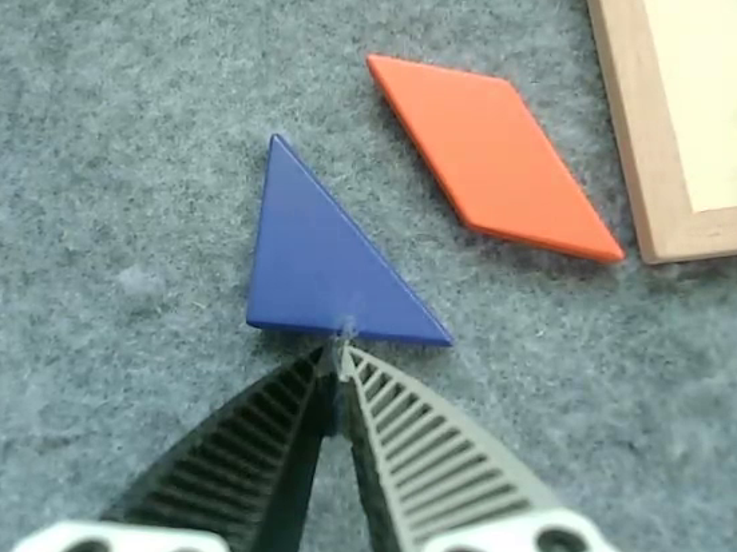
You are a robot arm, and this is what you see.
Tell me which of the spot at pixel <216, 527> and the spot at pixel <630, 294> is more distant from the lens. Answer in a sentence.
The spot at pixel <630, 294> is deeper.
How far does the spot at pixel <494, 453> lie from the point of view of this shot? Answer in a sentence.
The spot at pixel <494, 453> sits about 0.093m away.
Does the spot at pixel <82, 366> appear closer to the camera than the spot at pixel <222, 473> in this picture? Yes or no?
no
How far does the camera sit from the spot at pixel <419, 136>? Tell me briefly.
0.137m from the camera.
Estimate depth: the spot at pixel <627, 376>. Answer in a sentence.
It's roughly 0.134m from the lens.
